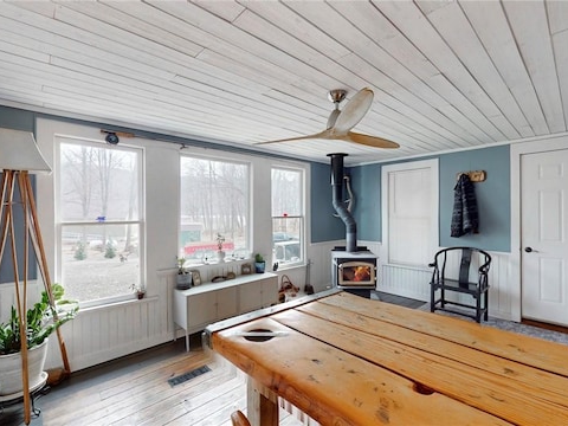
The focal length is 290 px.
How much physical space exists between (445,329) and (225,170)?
3.09 m

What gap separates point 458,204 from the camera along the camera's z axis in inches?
151

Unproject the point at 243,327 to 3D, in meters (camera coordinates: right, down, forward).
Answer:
(-0.18, 0.50, 1.30)

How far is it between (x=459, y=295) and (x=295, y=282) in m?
2.36

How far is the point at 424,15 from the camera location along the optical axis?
125 cm

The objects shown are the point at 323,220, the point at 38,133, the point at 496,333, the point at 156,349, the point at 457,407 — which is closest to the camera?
the point at 457,407

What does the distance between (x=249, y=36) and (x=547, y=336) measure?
4.14 m

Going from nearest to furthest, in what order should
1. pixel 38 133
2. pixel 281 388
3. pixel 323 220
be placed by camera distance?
pixel 281 388 < pixel 38 133 < pixel 323 220

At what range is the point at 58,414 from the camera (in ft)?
6.95

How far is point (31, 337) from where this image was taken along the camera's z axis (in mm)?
2194

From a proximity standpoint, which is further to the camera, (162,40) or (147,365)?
(147,365)

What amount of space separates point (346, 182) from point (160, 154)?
314 centimetres

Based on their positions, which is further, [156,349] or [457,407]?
[156,349]

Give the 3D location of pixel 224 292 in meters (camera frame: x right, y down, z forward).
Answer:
(-0.66, 0.89, 3.28)

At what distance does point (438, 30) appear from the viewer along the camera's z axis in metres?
1.34

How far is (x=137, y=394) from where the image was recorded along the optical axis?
2.32m

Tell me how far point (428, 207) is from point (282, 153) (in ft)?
7.78

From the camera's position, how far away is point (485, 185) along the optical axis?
3.75 metres

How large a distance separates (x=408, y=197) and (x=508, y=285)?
177 cm

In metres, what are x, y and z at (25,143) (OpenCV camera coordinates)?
(-1.86, -0.50, 2.19)

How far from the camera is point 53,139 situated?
2.60m

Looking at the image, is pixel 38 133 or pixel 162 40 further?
pixel 38 133

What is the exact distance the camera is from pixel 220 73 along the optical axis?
184 cm
